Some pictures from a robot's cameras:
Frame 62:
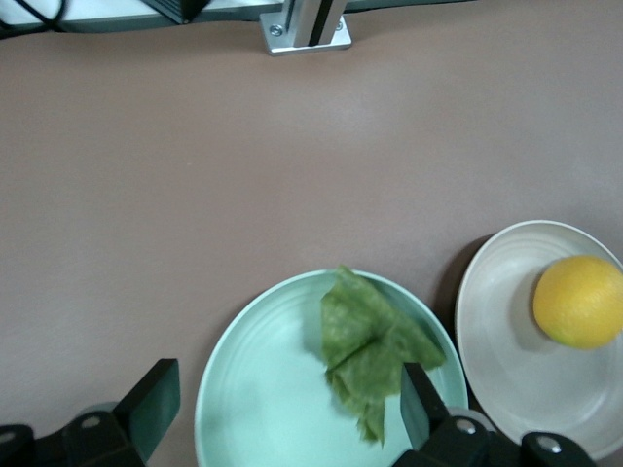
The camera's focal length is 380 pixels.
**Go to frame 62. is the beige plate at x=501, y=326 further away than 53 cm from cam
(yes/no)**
no

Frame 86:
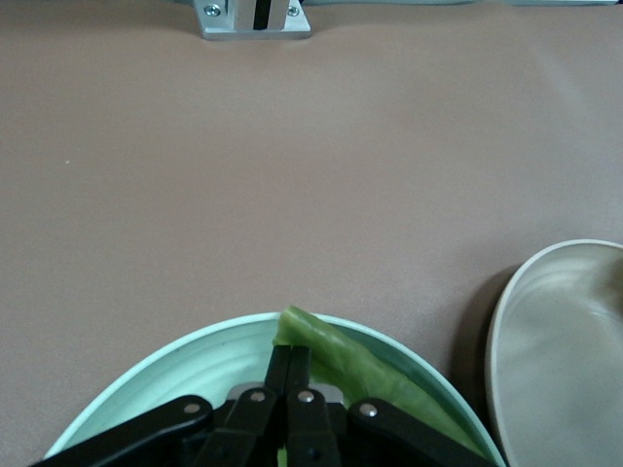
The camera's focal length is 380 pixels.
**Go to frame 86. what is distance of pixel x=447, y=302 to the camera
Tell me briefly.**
Somewhere near 22.2 cm.

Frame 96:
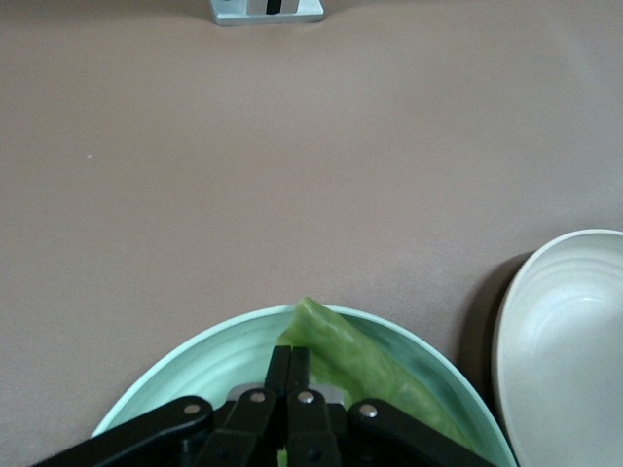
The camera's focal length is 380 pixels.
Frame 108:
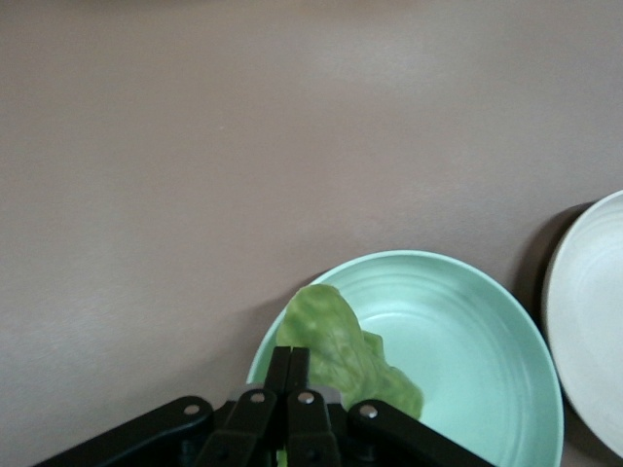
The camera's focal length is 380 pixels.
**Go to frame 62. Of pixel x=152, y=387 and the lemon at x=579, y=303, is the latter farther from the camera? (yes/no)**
yes

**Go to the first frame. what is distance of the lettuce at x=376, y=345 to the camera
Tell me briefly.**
It's 28.3 cm away.

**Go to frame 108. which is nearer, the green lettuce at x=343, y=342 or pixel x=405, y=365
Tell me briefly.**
The nearer one is the green lettuce at x=343, y=342.

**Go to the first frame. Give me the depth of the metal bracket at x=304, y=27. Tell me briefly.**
That's 32.2 cm.

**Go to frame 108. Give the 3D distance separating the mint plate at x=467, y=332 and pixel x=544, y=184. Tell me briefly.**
13.3 cm

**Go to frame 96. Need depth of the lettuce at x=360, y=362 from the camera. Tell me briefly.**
Around 15.9 cm.

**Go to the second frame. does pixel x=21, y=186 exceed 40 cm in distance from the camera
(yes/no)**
no

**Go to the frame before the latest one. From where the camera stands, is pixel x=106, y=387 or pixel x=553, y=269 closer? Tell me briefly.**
Looks like pixel x=106, y=387.

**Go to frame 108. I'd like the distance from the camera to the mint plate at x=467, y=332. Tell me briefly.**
Approximately 24.9 cm.

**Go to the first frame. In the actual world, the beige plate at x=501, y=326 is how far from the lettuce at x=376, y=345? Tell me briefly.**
Around 13.1 cm, point to point.

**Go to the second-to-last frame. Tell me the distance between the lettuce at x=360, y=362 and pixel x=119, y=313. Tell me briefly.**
roughly 11.8 cm

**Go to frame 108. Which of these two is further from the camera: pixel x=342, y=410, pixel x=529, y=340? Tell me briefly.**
Probably pixel x=529, y=340.

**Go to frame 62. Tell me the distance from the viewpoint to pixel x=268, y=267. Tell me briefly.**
The camera is 30.1 cm from pixel x=268, y=267.

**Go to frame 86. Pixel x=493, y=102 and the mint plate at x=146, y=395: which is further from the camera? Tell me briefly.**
Looks like pixel x=493, y=102.

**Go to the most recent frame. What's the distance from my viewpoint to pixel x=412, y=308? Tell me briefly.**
Somewhere near 24.8 cm.

